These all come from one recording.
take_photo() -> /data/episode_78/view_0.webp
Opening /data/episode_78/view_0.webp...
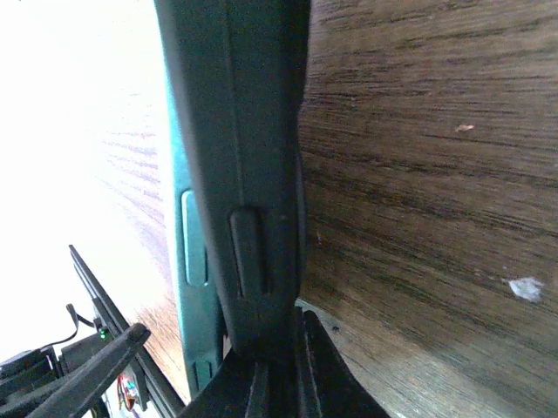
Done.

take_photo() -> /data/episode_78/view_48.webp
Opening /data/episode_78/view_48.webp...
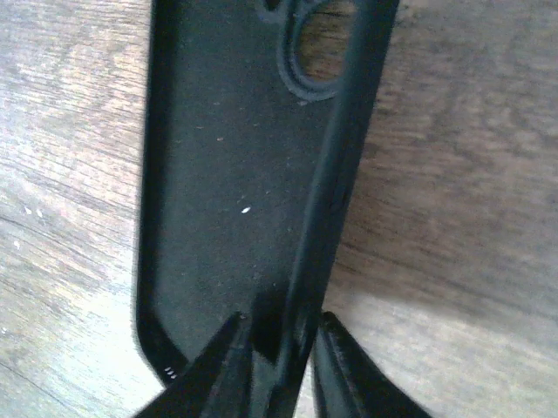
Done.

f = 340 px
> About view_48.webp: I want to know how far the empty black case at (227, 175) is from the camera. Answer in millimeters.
111
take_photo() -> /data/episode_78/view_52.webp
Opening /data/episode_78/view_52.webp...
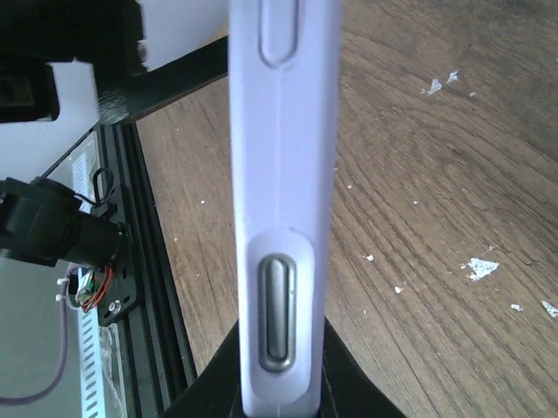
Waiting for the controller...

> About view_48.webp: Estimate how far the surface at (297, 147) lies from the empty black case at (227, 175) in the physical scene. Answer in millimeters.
26
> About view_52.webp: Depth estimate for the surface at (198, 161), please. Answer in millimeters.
436
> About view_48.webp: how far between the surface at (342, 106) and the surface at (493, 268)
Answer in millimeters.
59
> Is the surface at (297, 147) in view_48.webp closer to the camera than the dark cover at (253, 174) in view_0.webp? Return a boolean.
false
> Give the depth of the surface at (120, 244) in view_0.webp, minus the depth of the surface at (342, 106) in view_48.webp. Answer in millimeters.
248
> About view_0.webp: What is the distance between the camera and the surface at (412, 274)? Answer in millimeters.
88
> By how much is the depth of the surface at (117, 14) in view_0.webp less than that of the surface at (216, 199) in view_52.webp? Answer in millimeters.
196
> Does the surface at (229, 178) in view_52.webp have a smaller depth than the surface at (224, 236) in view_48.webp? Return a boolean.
false
